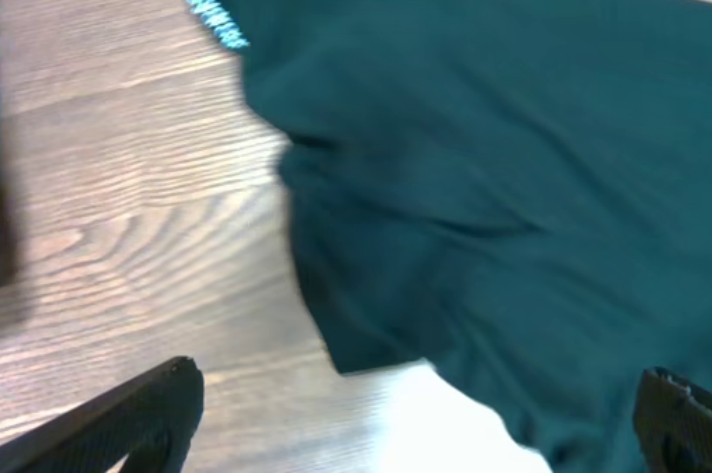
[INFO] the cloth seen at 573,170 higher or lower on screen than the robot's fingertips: Higher
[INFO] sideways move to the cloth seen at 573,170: Right: 4 in
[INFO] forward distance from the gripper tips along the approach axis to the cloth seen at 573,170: 10 in
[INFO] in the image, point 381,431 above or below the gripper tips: Below
